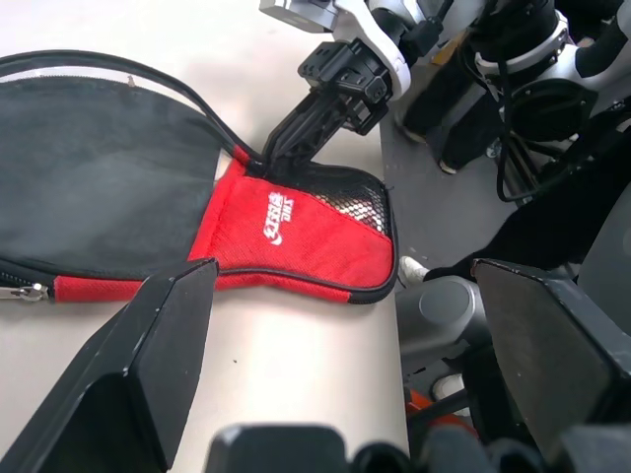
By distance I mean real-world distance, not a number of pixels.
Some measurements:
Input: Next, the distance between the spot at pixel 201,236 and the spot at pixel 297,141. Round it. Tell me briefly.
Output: About 9 cm, straight-line.
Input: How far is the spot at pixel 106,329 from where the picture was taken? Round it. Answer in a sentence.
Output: The depth is 7 cm.
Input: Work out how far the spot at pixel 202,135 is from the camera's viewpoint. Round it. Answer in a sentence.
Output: It's roughly 27 cm from the lens.
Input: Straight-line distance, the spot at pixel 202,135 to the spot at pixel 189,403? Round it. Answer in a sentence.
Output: The distance is about 22 cm.
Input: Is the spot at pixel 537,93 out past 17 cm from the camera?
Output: yes
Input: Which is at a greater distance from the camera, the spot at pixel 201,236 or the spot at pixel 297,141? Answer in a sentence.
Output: I'd go with the spot at pixel 297,141.
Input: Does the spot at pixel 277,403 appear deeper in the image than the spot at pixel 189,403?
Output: yes
